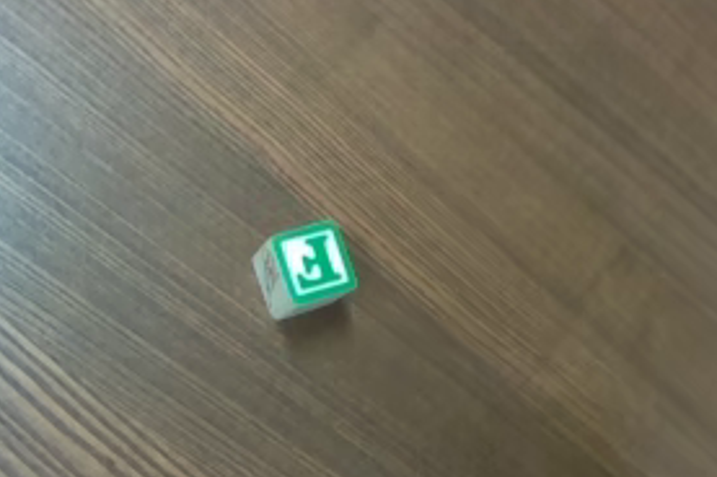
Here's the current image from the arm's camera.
Estimate the distance from the camera to the green-printed cube at pixel <301, 260>. Report lengths in millimetres.
That's 332 millimetres.
gripper aperture needed for the green-printed cube at pixel <301, 260> in millimetres?
It's about 38 millimetres across.
